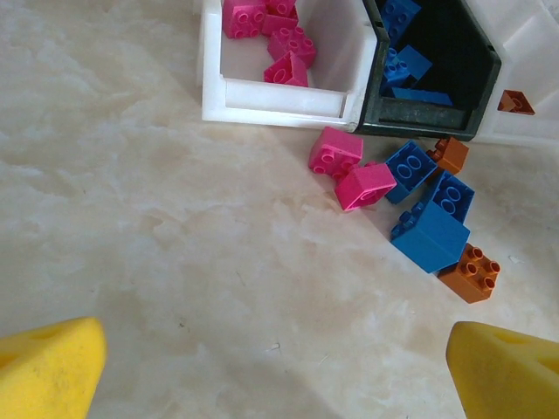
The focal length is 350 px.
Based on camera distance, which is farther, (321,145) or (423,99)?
(423,99)

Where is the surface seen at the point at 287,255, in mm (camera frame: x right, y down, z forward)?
(10, 30, 237)

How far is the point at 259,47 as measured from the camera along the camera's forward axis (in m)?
0.321

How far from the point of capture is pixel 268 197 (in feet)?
0.833

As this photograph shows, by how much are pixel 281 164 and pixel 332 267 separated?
89 millimetres

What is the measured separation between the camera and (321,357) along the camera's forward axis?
21.3cm

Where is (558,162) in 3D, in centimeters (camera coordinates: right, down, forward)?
(32.0, -5.6, 38.1)

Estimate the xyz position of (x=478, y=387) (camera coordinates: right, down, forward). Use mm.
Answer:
(49, 42, 82)

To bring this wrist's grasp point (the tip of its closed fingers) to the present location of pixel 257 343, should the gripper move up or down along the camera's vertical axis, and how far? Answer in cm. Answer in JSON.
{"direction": "down", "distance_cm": 4.4}

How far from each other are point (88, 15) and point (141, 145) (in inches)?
5.41

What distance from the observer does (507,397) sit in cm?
7.2

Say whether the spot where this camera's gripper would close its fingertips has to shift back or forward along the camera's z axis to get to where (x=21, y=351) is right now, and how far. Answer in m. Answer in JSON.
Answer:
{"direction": "back", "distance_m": 0.022}

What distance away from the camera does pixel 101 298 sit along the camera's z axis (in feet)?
0.633

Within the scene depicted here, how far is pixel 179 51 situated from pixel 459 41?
0.827 ft

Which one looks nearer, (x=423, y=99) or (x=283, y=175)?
(x=283, y=175)

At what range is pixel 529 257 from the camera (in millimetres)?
303

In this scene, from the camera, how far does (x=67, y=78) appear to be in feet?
0.822

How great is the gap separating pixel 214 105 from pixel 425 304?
0.681 ft

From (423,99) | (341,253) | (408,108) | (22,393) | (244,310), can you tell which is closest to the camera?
(22,393)

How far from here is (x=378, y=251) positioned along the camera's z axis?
26.0cm

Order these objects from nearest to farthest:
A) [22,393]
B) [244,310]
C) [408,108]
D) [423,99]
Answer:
[22,393], [244,310], [408,108], [423,99]

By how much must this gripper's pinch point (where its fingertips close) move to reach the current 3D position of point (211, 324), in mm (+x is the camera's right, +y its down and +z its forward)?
(-38, 32, 110)

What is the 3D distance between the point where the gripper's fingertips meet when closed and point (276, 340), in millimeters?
124

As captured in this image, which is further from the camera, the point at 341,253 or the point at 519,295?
the point at 519,295

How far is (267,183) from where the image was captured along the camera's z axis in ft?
0.850

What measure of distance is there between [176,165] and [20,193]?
9.5 cm

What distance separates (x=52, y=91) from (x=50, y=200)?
0.290ft
